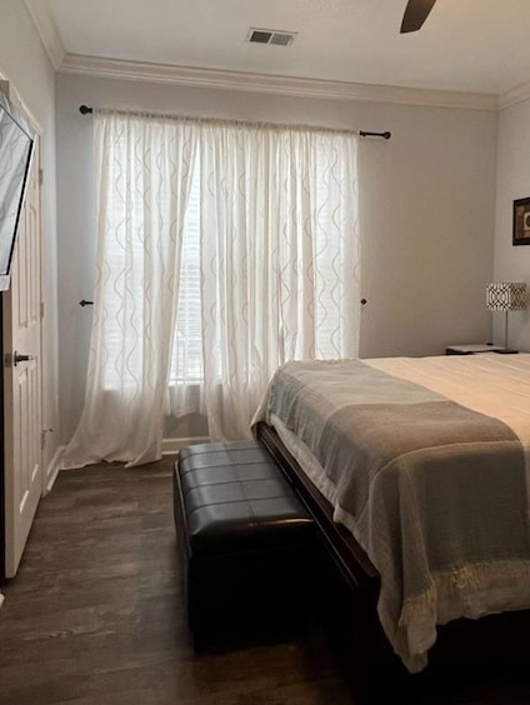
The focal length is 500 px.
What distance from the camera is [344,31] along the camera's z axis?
2.98m

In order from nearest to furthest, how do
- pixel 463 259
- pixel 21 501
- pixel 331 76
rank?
pixel 21 501 → pixel 331 76 → pixel 463 259

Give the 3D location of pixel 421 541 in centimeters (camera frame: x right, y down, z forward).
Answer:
(49, 58, 163)

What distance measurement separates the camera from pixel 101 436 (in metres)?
3.81

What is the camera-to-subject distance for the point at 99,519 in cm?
299

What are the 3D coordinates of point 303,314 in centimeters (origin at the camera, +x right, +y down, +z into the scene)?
(31, -32, 400)

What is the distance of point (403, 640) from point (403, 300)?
3.14 m

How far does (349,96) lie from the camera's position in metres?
3.92

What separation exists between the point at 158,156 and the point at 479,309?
10.1ft

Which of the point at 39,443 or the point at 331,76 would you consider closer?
the point at 39,443

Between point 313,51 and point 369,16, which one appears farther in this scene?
point 313,51

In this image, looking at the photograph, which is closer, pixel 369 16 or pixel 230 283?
pixel 369 16

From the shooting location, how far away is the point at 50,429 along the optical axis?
344cm

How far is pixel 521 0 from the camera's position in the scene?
8.60 ft

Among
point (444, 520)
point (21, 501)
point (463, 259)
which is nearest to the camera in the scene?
point (444, 520)

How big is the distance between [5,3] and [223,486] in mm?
2403

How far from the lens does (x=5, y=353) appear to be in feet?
7.31

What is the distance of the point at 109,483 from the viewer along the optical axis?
347cm

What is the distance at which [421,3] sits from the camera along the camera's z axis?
2.16m

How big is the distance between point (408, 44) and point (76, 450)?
3686 millimetres

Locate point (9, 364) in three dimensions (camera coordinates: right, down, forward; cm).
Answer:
(-114, 4, 225)

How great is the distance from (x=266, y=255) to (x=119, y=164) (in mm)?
1289

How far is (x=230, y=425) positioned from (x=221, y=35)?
9.11 ft
